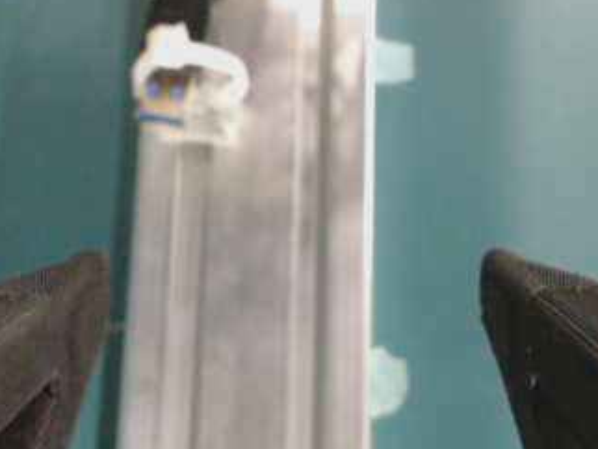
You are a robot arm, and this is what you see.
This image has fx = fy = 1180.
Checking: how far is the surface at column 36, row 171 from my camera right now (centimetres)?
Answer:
Approximately 33.0 cm
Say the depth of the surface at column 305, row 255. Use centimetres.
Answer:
Approximately 30.3 cm
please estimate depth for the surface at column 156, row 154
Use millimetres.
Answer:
Approximately 309 mm
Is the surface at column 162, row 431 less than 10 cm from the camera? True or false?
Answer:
False
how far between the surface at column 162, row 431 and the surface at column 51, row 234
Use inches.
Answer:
Approximately 2.7 in
